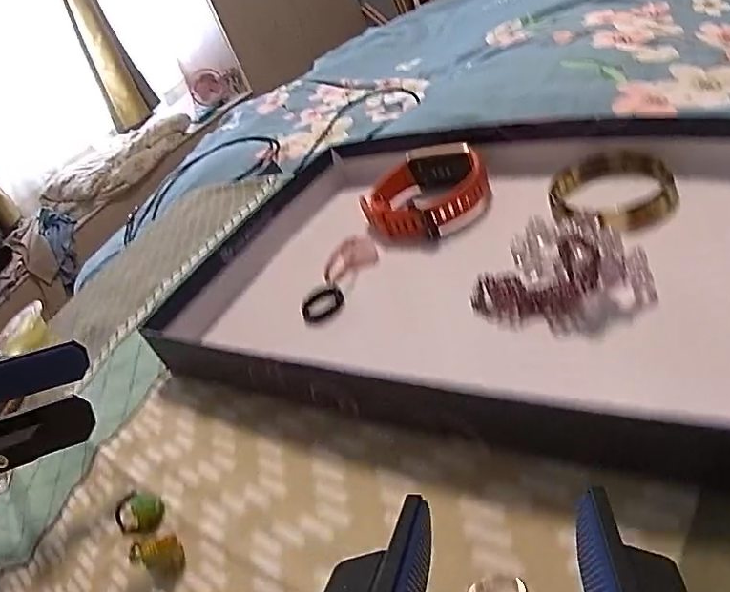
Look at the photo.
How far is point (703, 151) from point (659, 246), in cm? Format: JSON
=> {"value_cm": 6.9}
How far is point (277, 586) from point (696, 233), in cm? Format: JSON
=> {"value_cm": 21.5}
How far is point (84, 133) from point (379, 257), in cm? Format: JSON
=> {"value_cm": 255.3}
